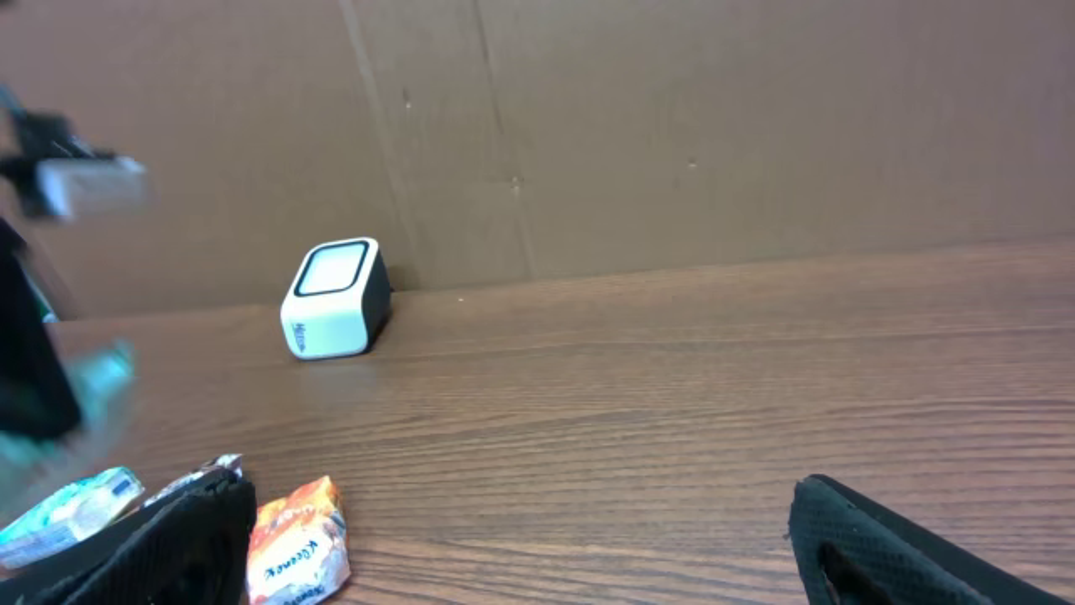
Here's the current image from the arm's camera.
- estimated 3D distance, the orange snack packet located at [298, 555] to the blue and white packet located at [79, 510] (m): 0.19
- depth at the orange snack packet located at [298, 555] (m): 0.30
